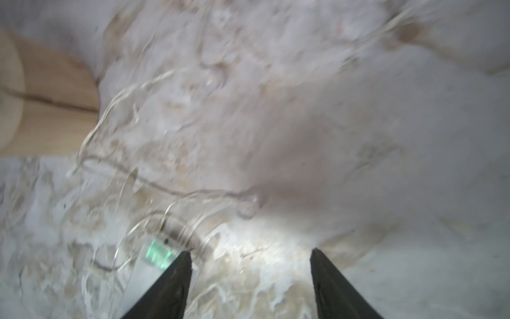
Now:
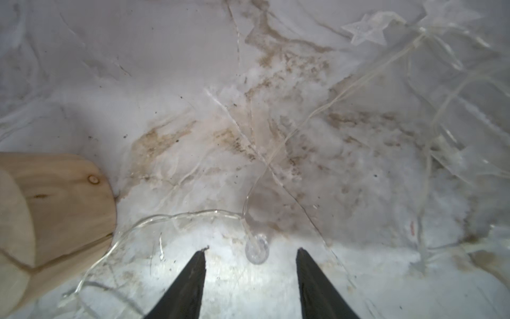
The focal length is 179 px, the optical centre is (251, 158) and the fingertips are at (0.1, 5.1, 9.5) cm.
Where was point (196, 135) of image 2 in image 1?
[149, 7]
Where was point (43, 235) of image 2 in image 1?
[30, 72]
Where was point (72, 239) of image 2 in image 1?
[58, 91]
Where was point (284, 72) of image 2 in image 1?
out of view
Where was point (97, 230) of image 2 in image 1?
[82, 98]
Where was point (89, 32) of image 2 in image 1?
out of view
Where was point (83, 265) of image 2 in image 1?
[76, 138]
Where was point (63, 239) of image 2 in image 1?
[50, 85]
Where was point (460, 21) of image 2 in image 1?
out of view
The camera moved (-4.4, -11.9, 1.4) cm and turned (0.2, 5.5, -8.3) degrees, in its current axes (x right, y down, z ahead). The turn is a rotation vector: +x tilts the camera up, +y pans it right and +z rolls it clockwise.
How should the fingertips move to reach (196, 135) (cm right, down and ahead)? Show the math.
In image 1: (149, 7)
Lens distortion: small
Without the rotation = (149, 7) rotated by (-0.2, -5.5, 8.3) degrees = (150, -15)
Shift in y = -15 − 135 = -150 px
Pixels from centre = -15 − 158 = -173 px
Depth = (focal length × move down − pixels from centre × move ahead) / shift = (179 × (-11.9) − (-173) × 1.4) / (-150) = (-2130.1 − (-242.2)) / (-150) = -1887.9 / (-150) = 12.6 cm
Right of the camera = (x − centre x) × depth / focal length = (196 − 251) × 12.6 / 179 = -3.9 cm
Down from the camera = (y − centre y) × depth / focal length = (135 − 158) × 12.6 / 179 = -1.6 cm
Offset = (right, down, depth) − fingertips = (-3.9, -1.6, 12.6) − (0.1, 5.1, 9.5) = (-4.0, -6.7, 3.1) cm
Would closing now pinch that exact spot? no
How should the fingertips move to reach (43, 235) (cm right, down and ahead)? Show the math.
In image 1: (30, 72)
Lens distortion: small
Without the rotation = (30, 72) rotated by (-0.2, -5.5, 8.3) degrees = (-1, 25)
Shift in y = 25 − 235 = -210 px
Pixels from centre = 25 − 158 = -133 px
Depth = (focal length × move down − pixels from centre × move ahead) / shift = (179 × (-11.9) − (-133) × 1.4) / (-210) = (-2130.1 − (-186.2)) / (-210) = -1943.9 / (-210) = 9.3 cm
Right of the camera ≈ -10.8 cm
Down from the camera ≈ 3.7 cm
Offset = (right, down, depth) − fingertips = (-10.8, 3.7, 9.3) − (0.1, 5.1, 9.5) = (-10.9, -1.4, -0.2) cm
Would closing now pinch that exact spot? no
